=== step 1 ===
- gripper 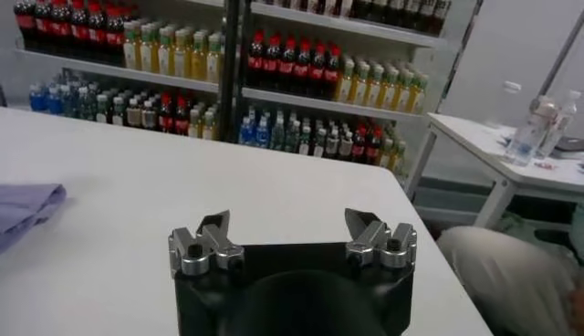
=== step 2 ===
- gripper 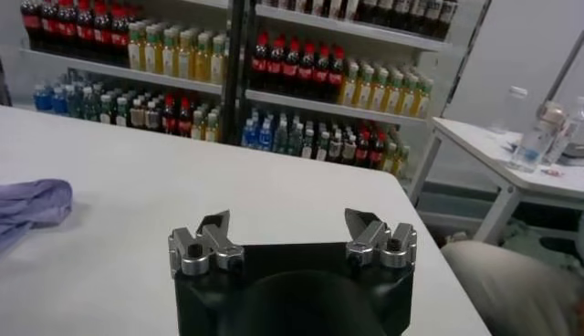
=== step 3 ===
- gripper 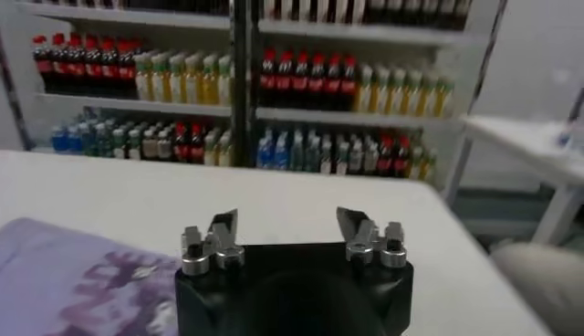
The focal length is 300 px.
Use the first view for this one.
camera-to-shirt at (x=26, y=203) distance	1.3ft
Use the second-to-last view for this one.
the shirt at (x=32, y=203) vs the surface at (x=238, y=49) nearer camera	The shirt at (x=32, y=203)
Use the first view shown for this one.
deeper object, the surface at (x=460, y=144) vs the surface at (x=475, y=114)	The surface at (x=475, y=114)
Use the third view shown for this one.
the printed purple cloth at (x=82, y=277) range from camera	1.1ft
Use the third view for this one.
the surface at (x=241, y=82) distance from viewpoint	4.0ft
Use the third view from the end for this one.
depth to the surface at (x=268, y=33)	5.1ft
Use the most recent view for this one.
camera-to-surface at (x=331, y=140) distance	5.0ft
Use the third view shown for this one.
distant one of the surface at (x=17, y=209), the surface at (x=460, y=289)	The surface at (x=17, y=209)
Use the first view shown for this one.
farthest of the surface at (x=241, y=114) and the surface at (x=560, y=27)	The surface at (x=560, y=27)
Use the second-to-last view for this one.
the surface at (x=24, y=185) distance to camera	1.3ft
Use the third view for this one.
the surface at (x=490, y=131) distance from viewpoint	3.3ft
